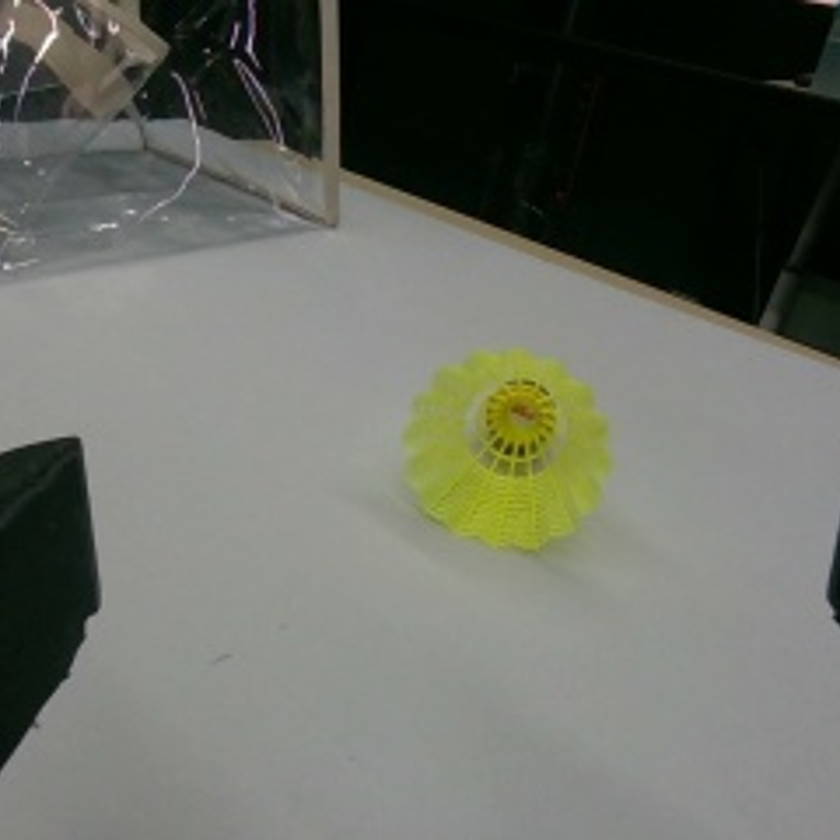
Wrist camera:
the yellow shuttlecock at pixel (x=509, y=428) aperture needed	6 centimeters.
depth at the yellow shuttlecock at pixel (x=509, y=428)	26 centimeters.
